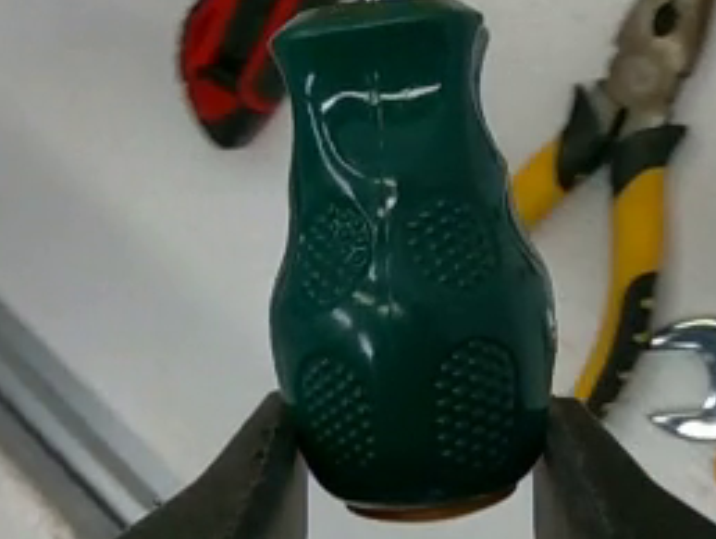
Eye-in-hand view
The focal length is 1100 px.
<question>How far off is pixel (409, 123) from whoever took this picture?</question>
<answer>123 millimeters</answer>
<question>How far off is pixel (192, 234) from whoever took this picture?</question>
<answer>356 millimeters</answer>
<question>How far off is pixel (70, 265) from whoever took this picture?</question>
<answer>380 millimeters</answer>
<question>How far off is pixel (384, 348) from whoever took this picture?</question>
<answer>120 millimeters</answer>
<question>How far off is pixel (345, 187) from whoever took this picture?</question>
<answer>123 millimeters</answer>
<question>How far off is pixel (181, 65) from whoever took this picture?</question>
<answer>339 millimeters</answer>
